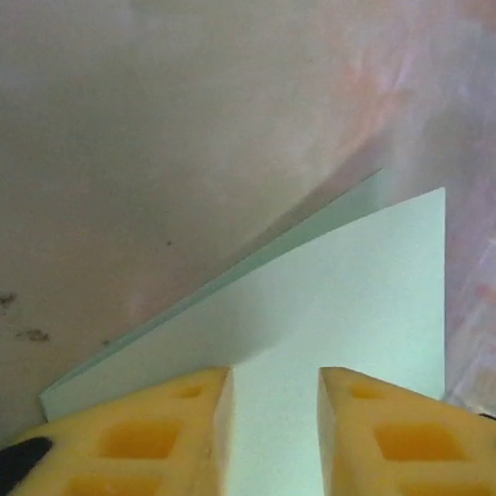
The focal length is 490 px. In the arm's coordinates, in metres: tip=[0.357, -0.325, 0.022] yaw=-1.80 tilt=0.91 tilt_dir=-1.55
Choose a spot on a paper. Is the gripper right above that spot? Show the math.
Paper: pixel (352, 299)
Where the gripper would land: (241, 344)
Gap right in the picture ≈ 0.042 m
Gap up in the picture ≈ -0.007 m, ignoring height (the point only appears above the landing spot because of the viewpoint)
Picture right, in the arm's axes = (cos(yaw), sin(yaw)) = (cos(-1.80), sin(-1.80)) = (-0.227, -0.974)
Picture up, in the arm's axes = (-sin(yaw), cos(yaw)) = (0.974, -0.227)
Move = gap right × picture right + gap up × picture up = 0.042 × (-0.227, -0.974) + (-0.007) × (0.974, -0.227) = (-0.016, -0.039) m
Target = tip + move = (0.357, -0.325) + (-0.016, -0.039) = (0.341, -0.364) m
Length of the move = √((-0.016)² + (-0.039)²) = 0.042 m
Lined up (within 0.02 m)? 0.042 ≥ 0.02, so no
